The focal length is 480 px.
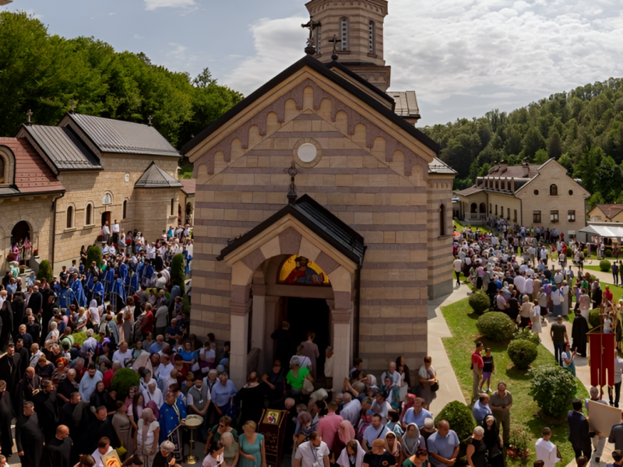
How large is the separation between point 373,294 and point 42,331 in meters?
11.1

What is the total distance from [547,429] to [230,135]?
11.0 metres

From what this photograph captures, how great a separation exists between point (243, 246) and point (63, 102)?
4176cm

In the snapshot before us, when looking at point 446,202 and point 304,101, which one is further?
point 446,202

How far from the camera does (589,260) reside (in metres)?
39.8

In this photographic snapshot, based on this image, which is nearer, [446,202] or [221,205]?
[221,205]

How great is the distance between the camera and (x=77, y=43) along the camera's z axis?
195 ft

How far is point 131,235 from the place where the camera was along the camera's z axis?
34091 millimetres

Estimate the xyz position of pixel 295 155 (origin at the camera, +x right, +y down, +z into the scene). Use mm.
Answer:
(-472, -2310, 14267)

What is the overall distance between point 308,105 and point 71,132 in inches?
1035

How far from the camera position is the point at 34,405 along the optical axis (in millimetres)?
10078

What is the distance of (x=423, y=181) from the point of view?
13824 mm

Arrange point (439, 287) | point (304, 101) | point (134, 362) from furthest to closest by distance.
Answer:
point (439, 287)
point (304, 101)
point (134, 362)

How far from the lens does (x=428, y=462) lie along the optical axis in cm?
872

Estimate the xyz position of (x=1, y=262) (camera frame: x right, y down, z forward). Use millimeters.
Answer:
(-16088, 1513, 24796)

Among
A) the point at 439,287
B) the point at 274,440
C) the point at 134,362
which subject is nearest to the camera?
the point at 274,440

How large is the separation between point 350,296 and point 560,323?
7.10 meters

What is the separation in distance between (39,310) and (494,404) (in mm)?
14311

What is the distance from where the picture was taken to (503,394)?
10379mm

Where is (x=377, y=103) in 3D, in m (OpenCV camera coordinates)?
(1.82, -3.60, 13.45)

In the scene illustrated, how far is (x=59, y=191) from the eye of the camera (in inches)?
1136

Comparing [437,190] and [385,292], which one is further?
[437,190]

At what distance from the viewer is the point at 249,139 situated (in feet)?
47.6
